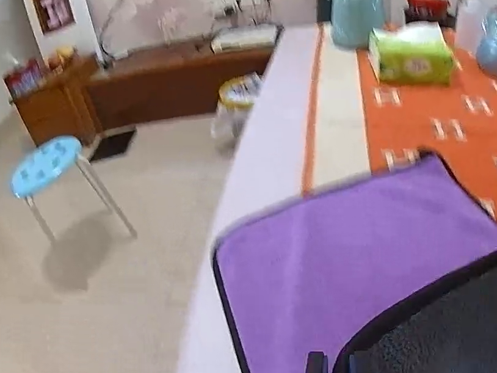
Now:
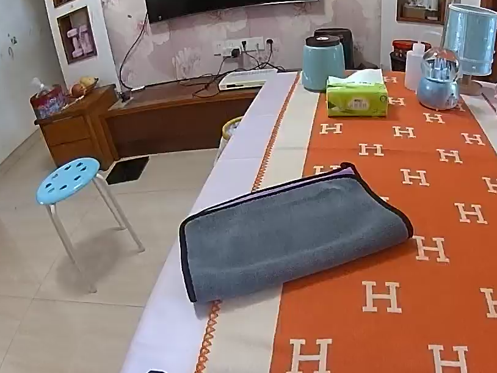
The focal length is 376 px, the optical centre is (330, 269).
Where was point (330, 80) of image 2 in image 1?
[376, 35]
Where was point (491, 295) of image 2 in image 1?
out of view
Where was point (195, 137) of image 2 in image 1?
[188, 102]
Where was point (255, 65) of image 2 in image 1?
[251, 22]
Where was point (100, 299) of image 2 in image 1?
[92, 296]
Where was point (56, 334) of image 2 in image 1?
[47, 340]
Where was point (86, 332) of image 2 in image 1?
[79, 336]
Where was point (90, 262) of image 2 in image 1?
[77, 253]
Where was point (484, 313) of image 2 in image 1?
out of view
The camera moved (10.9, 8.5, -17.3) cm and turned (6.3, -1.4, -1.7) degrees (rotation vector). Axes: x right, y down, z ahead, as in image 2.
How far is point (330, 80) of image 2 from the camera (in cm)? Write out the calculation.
In image 1: (376, 35)
Lens distortion: too large to triangulate
Depth ≈ 78.4 cm
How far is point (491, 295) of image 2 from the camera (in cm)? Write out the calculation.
In image 1: out of view, so can't triangulate
Depth ≈ 44.1 cm
